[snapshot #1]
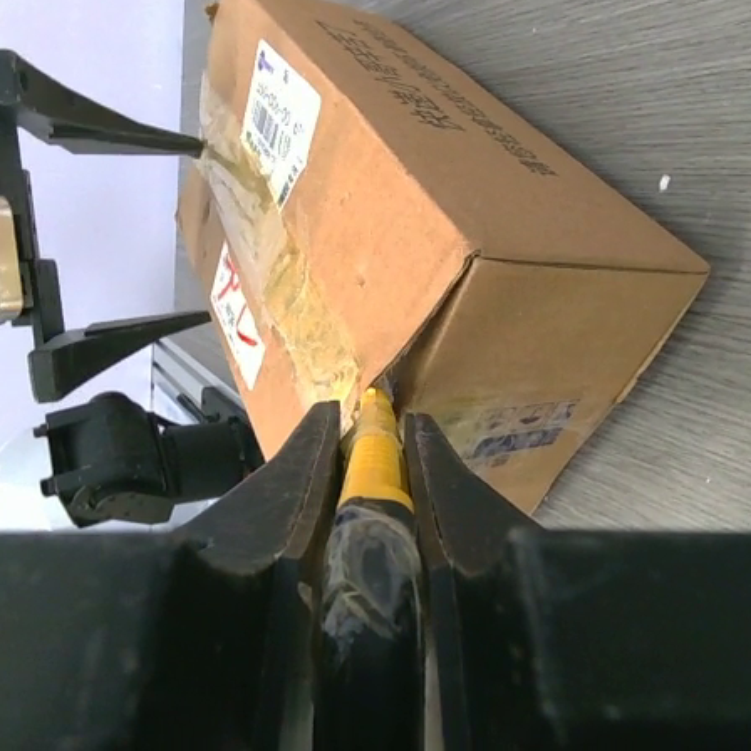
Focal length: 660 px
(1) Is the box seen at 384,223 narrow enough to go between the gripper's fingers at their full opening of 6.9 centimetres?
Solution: no
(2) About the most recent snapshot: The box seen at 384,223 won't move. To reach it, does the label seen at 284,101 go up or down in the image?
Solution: down
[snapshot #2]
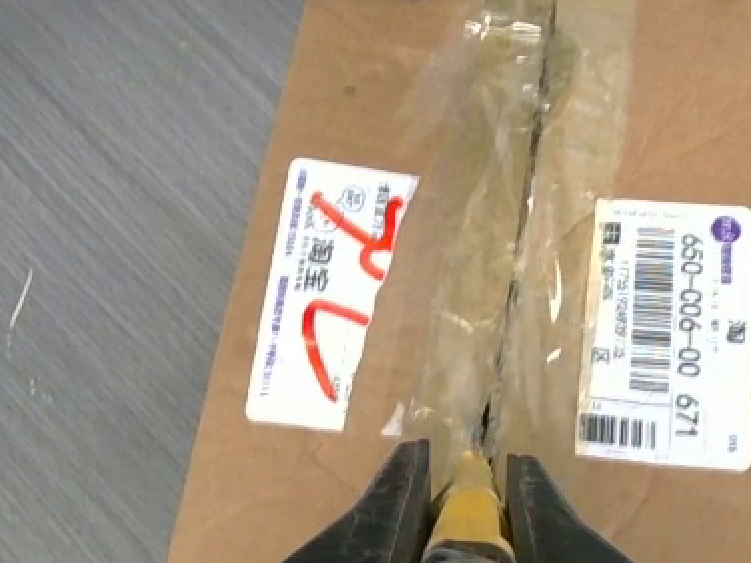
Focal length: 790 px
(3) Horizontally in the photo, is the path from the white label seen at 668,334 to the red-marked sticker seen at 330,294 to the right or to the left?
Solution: left
